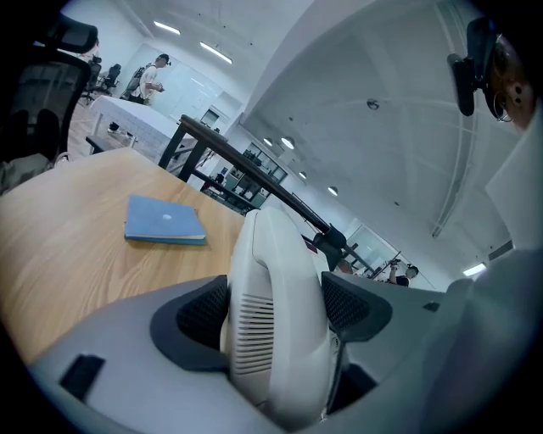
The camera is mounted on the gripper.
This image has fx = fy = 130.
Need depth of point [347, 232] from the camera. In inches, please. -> The depth is 231 in.
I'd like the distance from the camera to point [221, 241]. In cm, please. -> 43 cm, roughly.
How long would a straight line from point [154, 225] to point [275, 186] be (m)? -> It comes to 0.71 m.
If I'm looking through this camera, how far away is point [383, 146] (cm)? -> Approximately 230 cm.
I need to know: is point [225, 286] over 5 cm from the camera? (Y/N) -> Y
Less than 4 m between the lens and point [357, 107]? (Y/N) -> Y
